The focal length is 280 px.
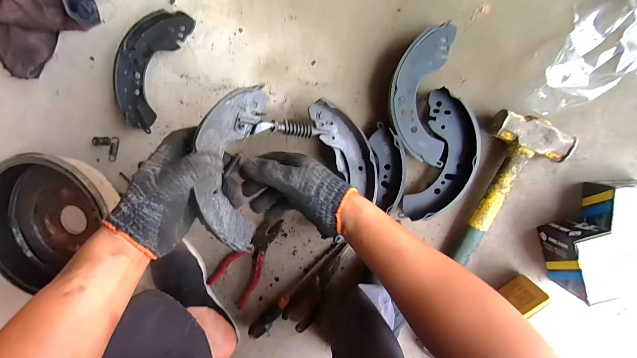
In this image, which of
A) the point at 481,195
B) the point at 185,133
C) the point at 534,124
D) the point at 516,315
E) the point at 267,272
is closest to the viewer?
the point at 516,315

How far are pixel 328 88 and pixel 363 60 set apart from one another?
0.240 ft

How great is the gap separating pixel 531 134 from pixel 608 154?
131 millimetres

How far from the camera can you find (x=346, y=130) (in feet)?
1.46

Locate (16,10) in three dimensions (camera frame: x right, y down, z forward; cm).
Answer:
(-47.7, -26.6, 43.9)

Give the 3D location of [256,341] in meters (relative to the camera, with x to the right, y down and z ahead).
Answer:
(-0.124, 0.323, 0.552)

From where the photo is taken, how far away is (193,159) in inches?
11.28

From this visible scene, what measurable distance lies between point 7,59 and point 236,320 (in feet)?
2.06

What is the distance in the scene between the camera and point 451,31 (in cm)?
41.3

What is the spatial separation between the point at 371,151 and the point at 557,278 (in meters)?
0.37

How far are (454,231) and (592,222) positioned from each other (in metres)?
0.19

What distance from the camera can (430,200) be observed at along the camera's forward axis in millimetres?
446

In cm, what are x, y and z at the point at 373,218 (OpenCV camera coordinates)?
(6.1, 4.4, 30.5)

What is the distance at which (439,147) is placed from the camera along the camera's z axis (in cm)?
43.7

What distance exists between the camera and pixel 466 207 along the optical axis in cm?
45.8

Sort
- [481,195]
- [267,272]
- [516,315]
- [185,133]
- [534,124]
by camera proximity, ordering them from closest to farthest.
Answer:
[516,315] < [185,133] < [534,124] < [481,195] < [267,272]

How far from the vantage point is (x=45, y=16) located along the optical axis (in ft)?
1.53

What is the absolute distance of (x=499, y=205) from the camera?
432 mm

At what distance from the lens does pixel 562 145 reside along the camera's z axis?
39.5 cm

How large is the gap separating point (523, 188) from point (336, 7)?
1.389ft

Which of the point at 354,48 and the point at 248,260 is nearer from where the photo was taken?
the point at 354,48

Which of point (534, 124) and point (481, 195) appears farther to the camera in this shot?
point (481, 195)
